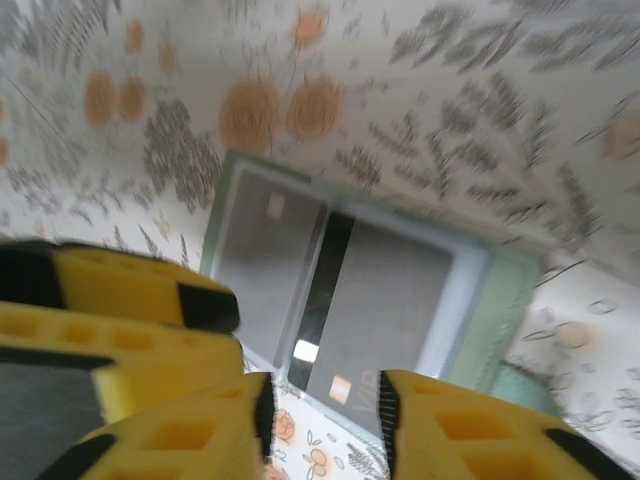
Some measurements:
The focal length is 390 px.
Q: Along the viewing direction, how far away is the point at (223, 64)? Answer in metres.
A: Approx. 0.210 m
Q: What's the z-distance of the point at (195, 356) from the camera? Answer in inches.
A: Approx. 3.7 in
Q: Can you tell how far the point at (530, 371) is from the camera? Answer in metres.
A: Approx. 0.140 m
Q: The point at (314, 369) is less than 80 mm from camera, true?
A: No
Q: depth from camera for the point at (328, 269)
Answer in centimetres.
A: Approx. 17.3 cm
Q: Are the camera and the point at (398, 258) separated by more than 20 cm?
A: No
